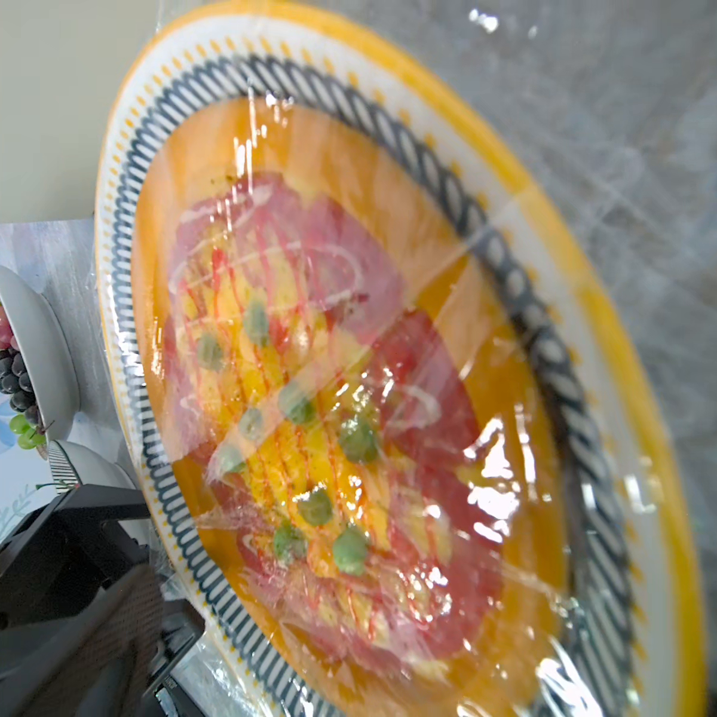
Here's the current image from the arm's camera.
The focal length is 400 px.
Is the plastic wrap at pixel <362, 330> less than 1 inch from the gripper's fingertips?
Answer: nope
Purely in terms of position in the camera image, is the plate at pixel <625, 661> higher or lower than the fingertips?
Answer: lower
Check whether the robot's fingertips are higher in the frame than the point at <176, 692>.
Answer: yep
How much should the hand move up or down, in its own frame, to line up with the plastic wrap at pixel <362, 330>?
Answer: up: 2.1 inches
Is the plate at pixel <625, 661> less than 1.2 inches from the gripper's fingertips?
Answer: nope
